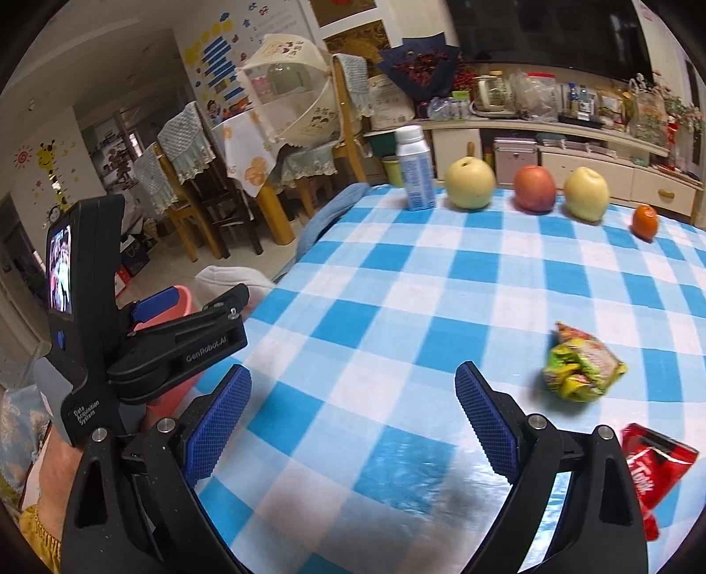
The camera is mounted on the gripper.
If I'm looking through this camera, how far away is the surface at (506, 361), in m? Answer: roughly 0.190m
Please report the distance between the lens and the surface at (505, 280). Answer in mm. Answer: roughly 255mm
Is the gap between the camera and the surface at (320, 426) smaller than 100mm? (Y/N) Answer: N
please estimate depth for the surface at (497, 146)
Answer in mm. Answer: roughly 1023mm
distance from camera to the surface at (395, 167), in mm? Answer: roughly 1443mm
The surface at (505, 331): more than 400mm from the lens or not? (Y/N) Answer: N
